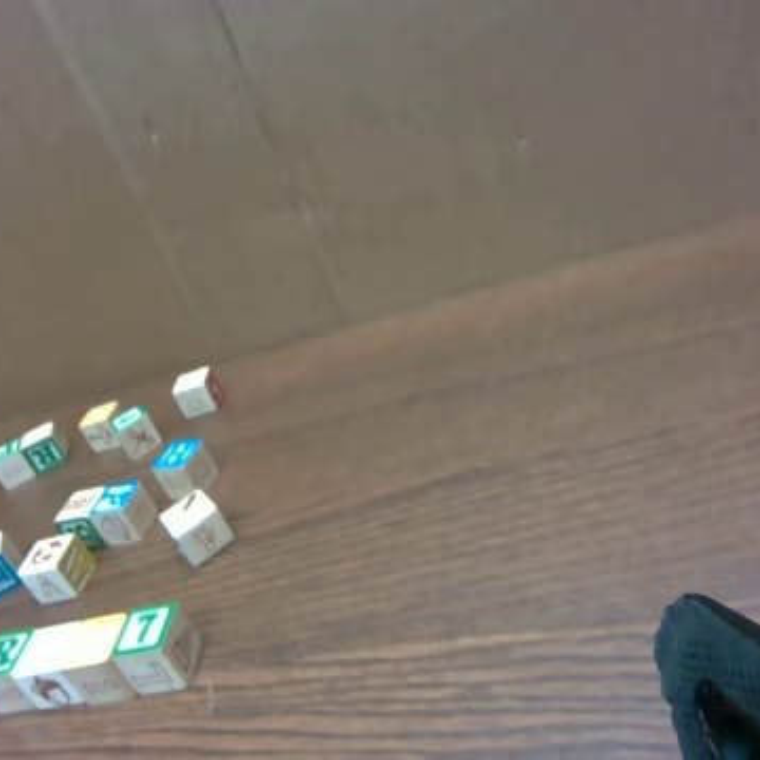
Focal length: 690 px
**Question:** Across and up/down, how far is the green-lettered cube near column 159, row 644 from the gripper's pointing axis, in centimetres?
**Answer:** Left: 8.5 cm, down: 18.1 cm.

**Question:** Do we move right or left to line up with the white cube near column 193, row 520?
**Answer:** Left.

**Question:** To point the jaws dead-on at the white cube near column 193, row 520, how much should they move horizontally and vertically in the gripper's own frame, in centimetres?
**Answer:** Left: 8.6 cm, down: 17.7 cm.

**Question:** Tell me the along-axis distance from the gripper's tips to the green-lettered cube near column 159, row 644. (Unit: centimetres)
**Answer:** 17.2 cm.

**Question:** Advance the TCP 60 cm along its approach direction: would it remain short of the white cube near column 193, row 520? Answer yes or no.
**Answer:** No.

